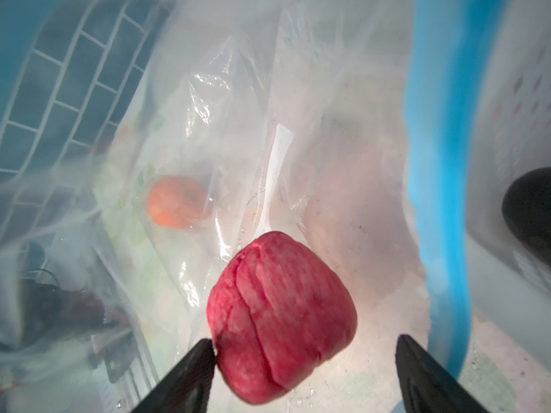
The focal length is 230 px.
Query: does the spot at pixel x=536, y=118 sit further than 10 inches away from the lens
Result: No.
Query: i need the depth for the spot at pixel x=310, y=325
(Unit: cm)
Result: 8.7 centimetres.
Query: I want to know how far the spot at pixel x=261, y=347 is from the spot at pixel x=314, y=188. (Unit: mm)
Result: 153 millimetres.
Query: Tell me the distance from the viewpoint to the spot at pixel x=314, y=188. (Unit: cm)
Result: 21.8 centimetres.
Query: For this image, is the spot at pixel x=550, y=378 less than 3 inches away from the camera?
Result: No.
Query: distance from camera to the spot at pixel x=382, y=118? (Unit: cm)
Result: 18.9 centimetres.
